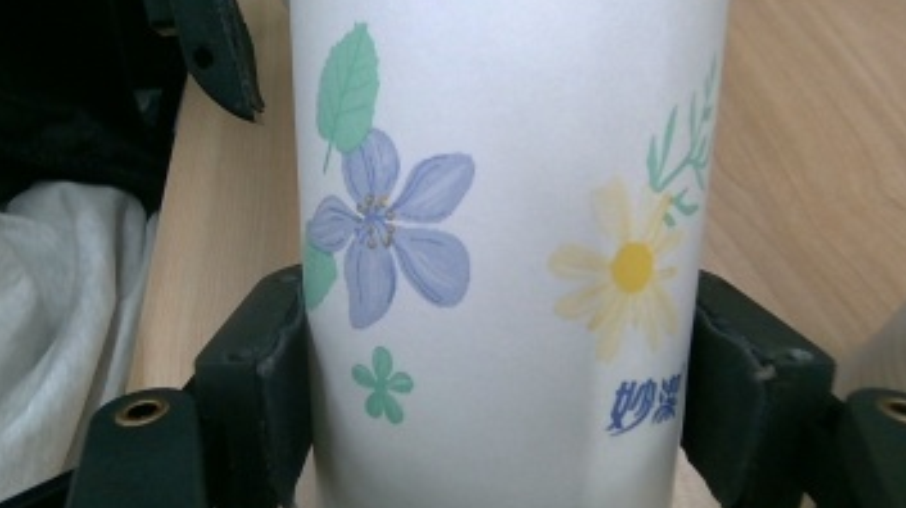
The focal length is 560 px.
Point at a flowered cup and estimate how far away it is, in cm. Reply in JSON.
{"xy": [506, 83], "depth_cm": 5.8}
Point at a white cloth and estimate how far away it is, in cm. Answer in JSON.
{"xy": [24, 278], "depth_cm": 20.4}
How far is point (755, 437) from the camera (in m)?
0.07
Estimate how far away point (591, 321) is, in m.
0.07
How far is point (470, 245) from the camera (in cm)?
6.2
